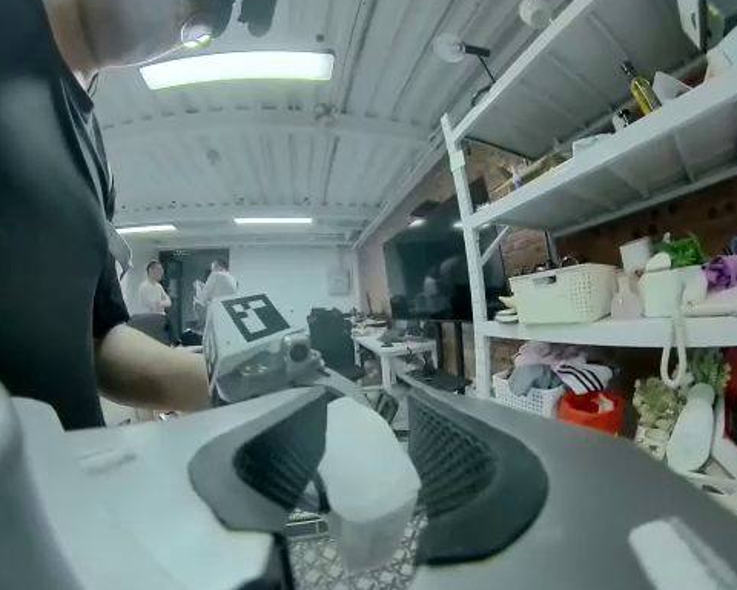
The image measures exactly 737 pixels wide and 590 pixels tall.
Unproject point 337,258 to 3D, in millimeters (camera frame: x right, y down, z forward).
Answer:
(-670, -762, 4852)

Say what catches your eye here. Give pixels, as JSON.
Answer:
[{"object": "lid", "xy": [364, 467]}]

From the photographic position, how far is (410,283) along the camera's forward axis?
170.1 cm

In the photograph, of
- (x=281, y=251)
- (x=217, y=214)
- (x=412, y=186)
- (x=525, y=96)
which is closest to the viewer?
(x=525, y=96)

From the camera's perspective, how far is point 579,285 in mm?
448

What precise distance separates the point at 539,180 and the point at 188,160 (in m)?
3.178

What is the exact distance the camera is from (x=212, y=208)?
312.7 centimetres

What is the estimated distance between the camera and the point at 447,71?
1295 millimetres

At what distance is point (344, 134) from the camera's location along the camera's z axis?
5.925 feet

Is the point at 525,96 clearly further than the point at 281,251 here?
No

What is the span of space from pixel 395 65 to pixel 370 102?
421 millimetres

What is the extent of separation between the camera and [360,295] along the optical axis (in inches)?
192.07

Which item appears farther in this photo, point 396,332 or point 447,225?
point 396,332

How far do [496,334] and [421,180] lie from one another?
2158 mm

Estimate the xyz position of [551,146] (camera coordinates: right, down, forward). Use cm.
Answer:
(95.6, -74.4, 87.3)

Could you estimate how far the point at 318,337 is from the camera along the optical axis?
2788 millimetres

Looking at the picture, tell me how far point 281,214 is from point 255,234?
1131mm

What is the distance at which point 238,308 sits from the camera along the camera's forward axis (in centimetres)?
19.6
